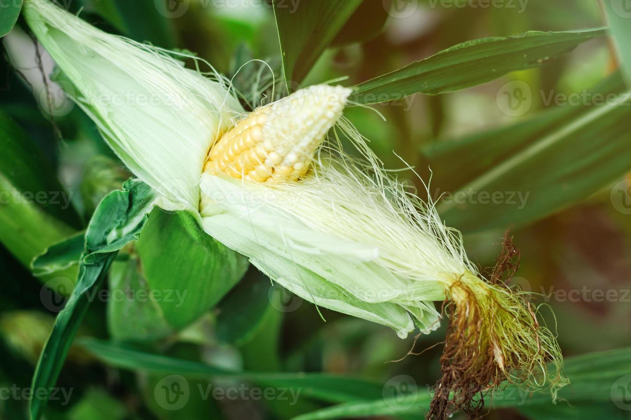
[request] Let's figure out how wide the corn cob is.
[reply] Something like 4.3 centimetres.
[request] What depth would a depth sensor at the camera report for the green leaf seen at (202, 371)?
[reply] That's 38.5 centimetres.
